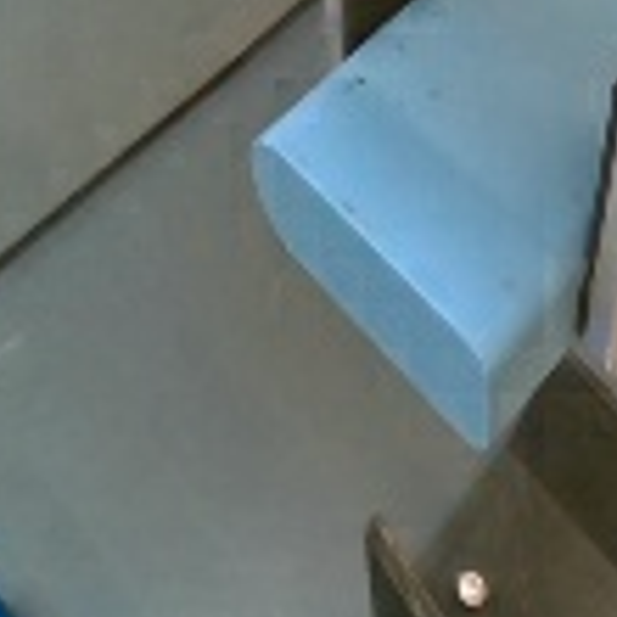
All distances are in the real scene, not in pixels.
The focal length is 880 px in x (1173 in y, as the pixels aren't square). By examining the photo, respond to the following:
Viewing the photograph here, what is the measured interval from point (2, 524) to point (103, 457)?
0.043 m

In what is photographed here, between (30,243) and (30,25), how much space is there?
0.240ft

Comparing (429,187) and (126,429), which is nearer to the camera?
(429,187)

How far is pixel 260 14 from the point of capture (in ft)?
1.500

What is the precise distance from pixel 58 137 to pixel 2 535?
5.42 inches

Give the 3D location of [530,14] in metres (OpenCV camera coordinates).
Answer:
(0.039, -0.039, 0.153)

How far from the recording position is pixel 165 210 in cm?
42.7

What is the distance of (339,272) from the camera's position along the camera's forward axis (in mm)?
147

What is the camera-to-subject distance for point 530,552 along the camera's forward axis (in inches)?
13.12

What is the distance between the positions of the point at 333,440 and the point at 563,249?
0.810ft

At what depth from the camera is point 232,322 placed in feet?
1.308

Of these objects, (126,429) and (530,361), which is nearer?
(530,361)

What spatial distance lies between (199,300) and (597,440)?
7.16 inches

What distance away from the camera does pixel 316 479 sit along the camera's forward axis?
36.4 cm

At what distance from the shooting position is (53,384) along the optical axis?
395mm

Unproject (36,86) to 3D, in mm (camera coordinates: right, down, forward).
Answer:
(-119, -74, 416)

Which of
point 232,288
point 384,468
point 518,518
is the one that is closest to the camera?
point 518,518

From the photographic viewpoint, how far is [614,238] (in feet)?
0.388

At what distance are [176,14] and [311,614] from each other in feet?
0.745

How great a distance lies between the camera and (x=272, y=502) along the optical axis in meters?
0.362

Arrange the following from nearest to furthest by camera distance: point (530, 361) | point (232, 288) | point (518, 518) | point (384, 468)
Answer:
point (530, 361) < point (518, 518) < point (384, 468) < point (232, 288)

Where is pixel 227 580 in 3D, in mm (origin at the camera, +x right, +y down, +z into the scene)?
(-31, 80, 350)
